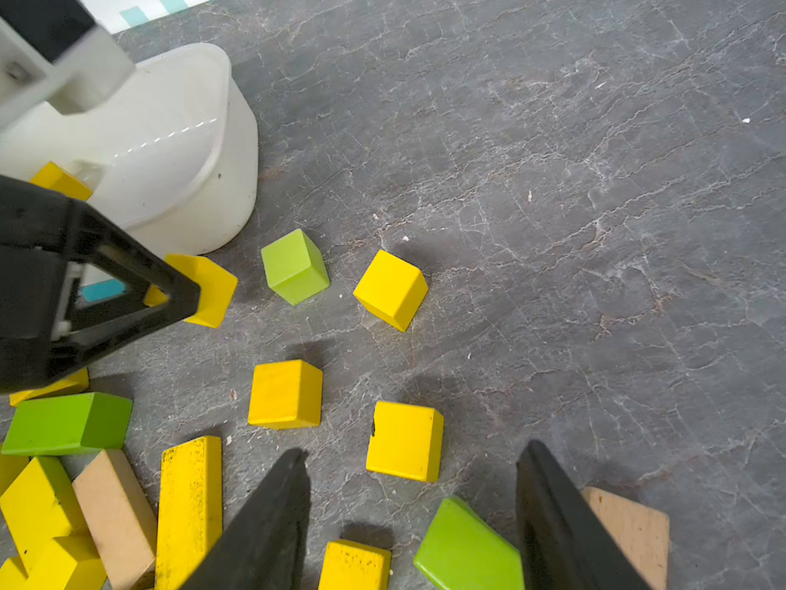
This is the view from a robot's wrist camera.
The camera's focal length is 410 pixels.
Are my finger tips less than 600 mm off from the green block seen at (x=67, y=424)?
Answer: Yes.
Relative to my fingertips, how far to the side is the yellow cube seen at (x=285, y=384)?
Answer: Left by 69 mm.
can u tell if the yellow block seen at (x=354, y=576) is left or right of gripper
Answer: Left.
Forward gap along the gripper's axis between gripper tips and the yellow block seen at (x=354, y=576)?
Answer: 43 mm.
From where this photo was taken, how far away is the yellow cube seen at (x=285, y=384)?
Answer: 226 mm.
